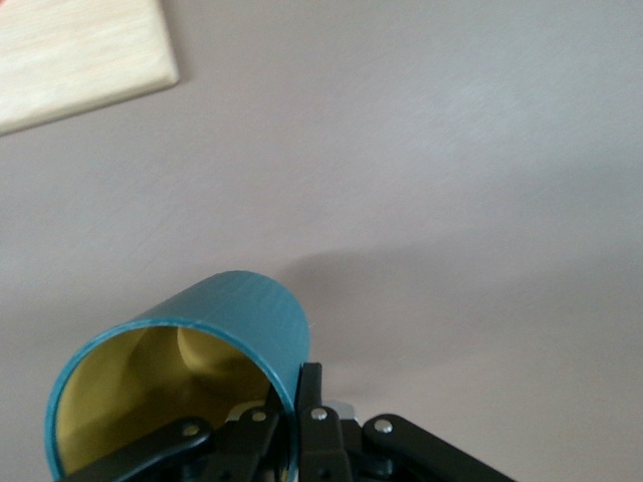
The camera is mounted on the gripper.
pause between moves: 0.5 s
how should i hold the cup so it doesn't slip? grip its wall firmly but gently
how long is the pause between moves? 0.5 s
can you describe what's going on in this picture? a black gripper is holding the wall of a blue cup with a yellowish inside, over a plain grey surface. a pale, wooden-looking board pokes in at the top left, and the rest of the surface is empty apart from soft shadows.
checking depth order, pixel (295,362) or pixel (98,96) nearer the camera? pixel (295,362)
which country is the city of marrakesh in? marrakesh is in morocco.
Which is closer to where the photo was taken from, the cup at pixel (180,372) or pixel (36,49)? cup at pixel (180,372)
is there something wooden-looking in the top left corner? yes, there is
